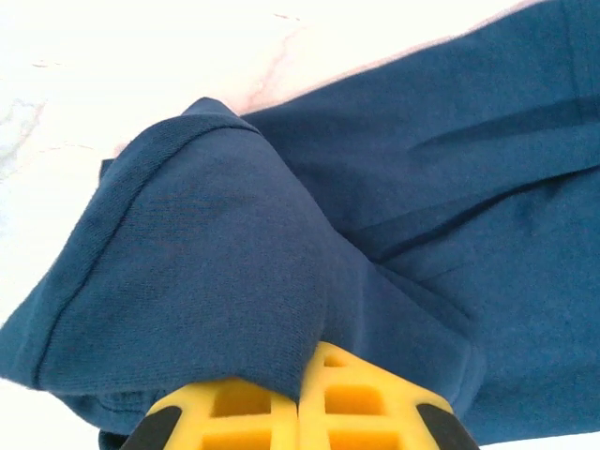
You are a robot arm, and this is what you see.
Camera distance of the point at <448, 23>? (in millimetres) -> 200 mm
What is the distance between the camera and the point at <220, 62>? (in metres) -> 0.236 m
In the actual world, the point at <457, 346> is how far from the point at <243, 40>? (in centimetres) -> 21.3 cm
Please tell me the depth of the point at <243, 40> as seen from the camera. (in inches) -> 9.1 in
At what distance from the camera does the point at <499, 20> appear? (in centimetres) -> 18.8 cm
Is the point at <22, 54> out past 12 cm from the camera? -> yes
